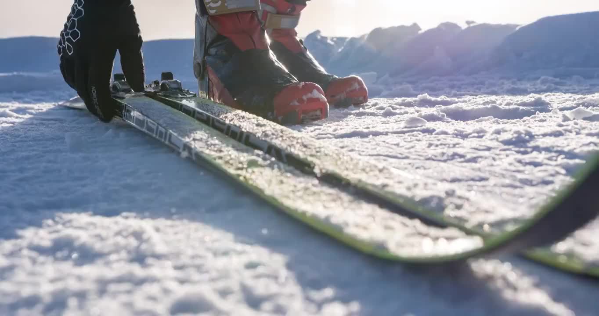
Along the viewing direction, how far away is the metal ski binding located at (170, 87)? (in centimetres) 72.1 cm.
